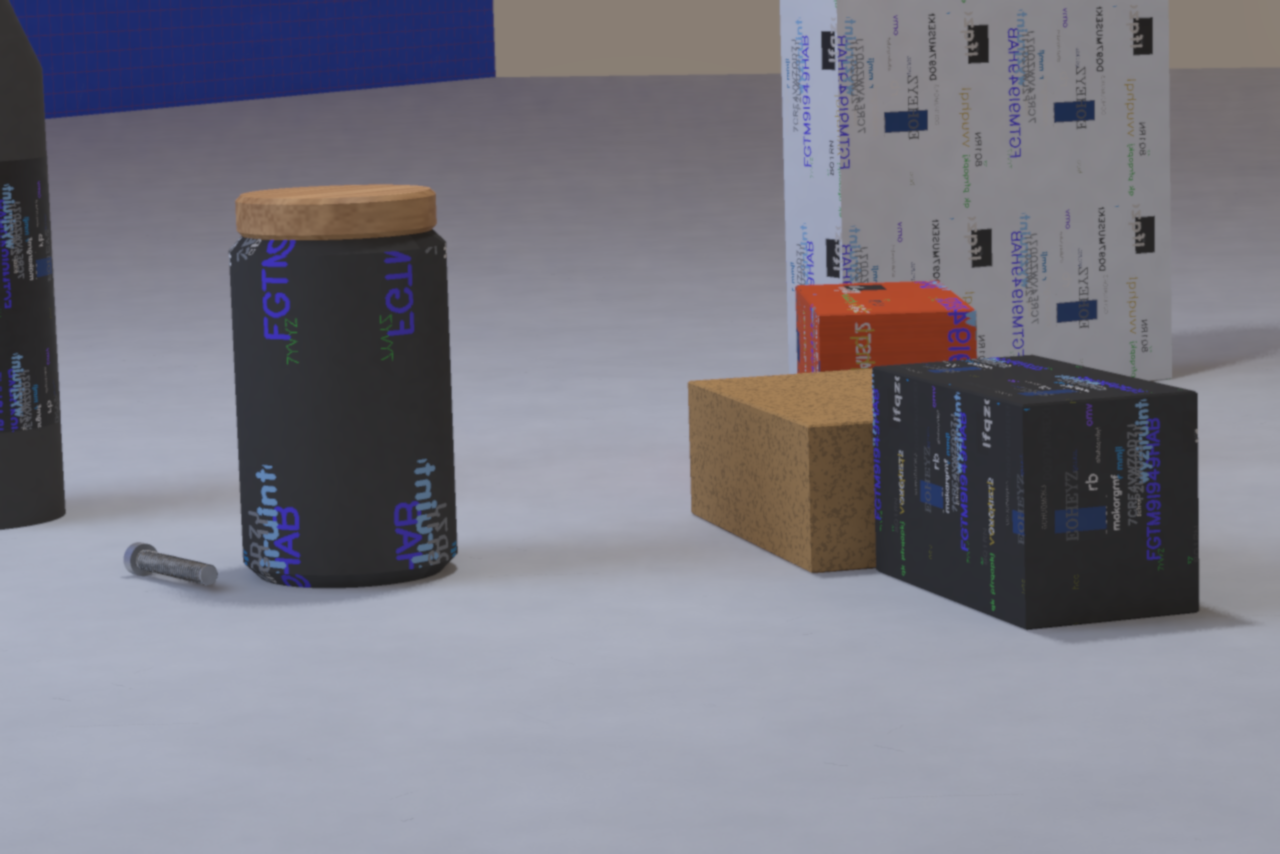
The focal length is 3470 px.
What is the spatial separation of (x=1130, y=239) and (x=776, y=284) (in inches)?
24.11

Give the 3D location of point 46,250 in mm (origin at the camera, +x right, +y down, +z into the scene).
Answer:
(-244, -73, 1428)

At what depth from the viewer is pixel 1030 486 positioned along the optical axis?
3.741 feet

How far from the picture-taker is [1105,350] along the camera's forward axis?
1.763 metres

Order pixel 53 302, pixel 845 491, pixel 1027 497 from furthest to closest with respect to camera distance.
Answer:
pixel 53 302
pixel 845 491
pixel 1027 497

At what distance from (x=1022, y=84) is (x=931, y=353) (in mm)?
315

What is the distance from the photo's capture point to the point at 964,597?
1.190 m

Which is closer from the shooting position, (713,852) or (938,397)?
(713,852)

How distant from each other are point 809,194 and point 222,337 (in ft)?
1.792

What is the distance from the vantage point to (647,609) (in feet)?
3.949

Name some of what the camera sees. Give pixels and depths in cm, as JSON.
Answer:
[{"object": "bolt", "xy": [167, 565], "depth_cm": 127.8}]

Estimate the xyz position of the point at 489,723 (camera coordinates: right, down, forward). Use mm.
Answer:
(-45, 88, 1032)

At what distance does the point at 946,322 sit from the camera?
144.6 cm

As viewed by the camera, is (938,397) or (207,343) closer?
(938,397)

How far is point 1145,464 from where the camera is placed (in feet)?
3.784

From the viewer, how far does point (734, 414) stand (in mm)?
1338

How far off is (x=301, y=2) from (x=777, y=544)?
4.787 metres

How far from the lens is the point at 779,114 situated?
477.3cm
